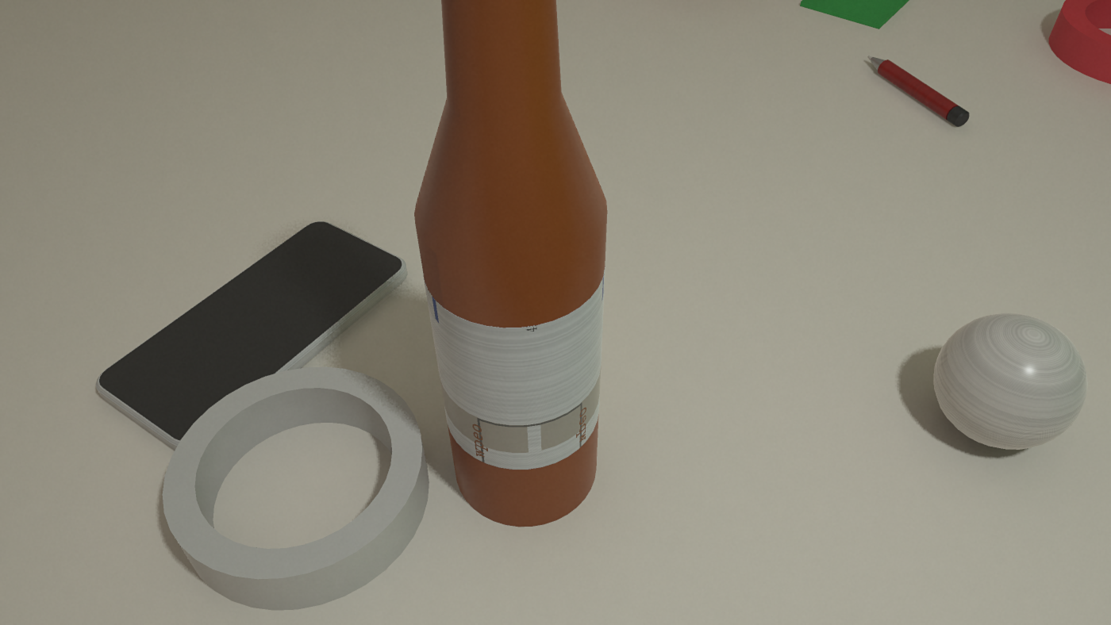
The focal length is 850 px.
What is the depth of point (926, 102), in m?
0.554
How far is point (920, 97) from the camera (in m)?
0.558
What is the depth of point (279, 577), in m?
0.301
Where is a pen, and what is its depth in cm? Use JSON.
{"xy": [921, 91], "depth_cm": 55.7}
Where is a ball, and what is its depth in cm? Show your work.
Position in the image: (1010, 381)
Opposite edges: (989, 445), (1032, 317)
Size in the image = √((1032 - 989)² + (445 - 317)²) = 135 px
Physical size ≈ 5.4 cm
Distance from the camera = focal length · physical size / size in the image = 850 · 5.4 / 135 = 34.0 cm
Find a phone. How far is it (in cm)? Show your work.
Position in the image: (251, 328)
Opposite edges: (132, 419), (375, 245)
Size in the image = √((375 - 132)² + (419 - 245)²) = 299 px
Physical size ≈ 14.5 cm
Distance from the camera = focal length · physical size / size in the image = 850 · 14.5 / 299 = 41.2 cm
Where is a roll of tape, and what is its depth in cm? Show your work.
Position in the image: (320, 559)
Opposite edges: (185, 553), (416, 421)
Size in the image = √((416 - 185)² + (553 - 421)²) = 266 px
Physical size ≈ 9.7 cm
Distance from the camera = focal length · physical size / size in the image = 850 · 9.7 / 266 = 31.0 cm
